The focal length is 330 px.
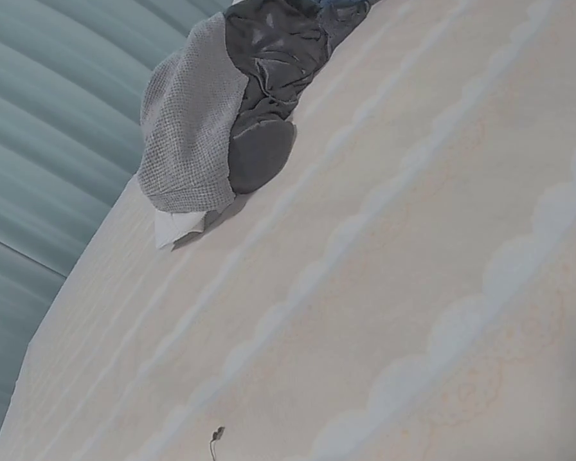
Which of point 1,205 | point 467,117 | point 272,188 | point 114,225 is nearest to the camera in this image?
point 467,117

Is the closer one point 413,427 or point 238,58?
point 413,427

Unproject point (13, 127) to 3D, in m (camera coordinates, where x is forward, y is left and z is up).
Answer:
(1.109, 1.069, 0.510)

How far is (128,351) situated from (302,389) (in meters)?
0.223

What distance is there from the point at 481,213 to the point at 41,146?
5.082ft

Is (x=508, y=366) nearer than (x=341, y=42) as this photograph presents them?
Yes

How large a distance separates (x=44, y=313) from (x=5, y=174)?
0.730m

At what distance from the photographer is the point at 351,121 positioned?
0.244 meters

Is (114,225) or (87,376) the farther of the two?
(114,225)

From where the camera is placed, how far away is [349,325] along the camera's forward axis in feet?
0.456

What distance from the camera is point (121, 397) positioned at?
234mm

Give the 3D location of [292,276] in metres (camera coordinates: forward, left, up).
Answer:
(0.183, -0.003, -0.024)

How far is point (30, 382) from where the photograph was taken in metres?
0.640

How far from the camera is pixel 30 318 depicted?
135.3 centimetres

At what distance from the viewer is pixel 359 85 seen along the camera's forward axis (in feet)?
0.884

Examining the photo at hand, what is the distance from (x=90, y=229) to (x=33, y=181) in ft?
1.105

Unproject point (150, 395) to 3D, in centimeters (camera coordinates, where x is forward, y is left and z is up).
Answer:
(20.5, 9.7, -11.6)

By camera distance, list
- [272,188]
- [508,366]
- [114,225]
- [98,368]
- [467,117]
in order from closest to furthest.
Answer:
[508,366]
[467,117]
[272,188]
[98,368]
[114,225]

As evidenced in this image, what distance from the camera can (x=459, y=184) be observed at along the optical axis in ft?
0.483

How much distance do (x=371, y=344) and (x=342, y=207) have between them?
8.6cm

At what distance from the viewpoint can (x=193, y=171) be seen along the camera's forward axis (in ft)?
0.849

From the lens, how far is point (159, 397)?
0.197 meters
